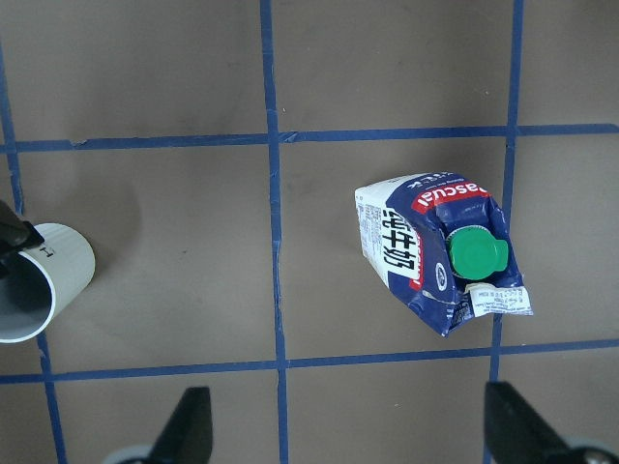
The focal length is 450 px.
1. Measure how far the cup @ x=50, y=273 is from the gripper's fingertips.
29.4 centimeters
